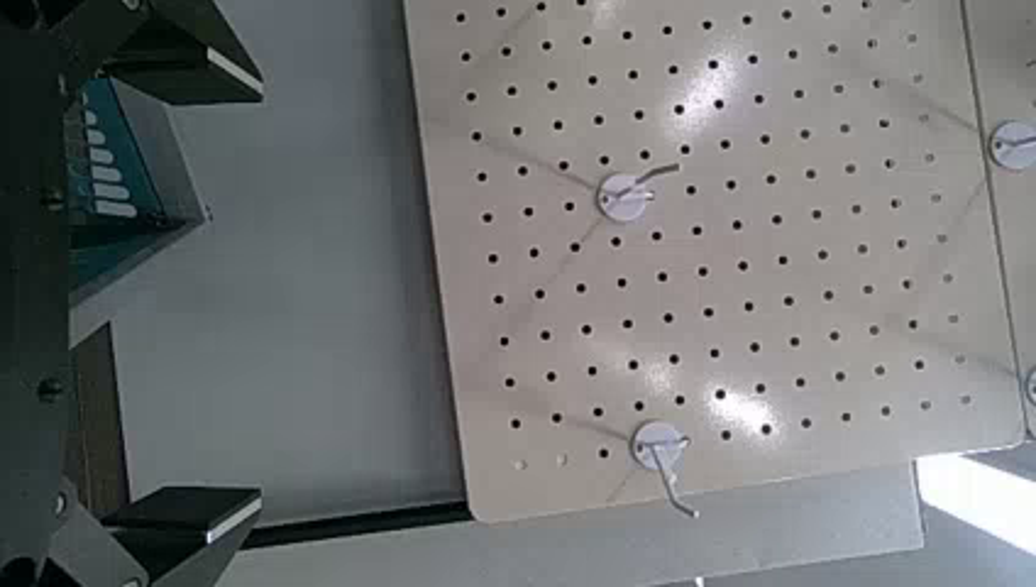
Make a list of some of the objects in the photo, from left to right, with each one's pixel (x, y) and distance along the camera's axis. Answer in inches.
- white metal hook: [626, 196]; 14.5 in
- white metal hook: [658, 446]; 14.4 in
- beige pegboard: [761, 231]; 14.7 in

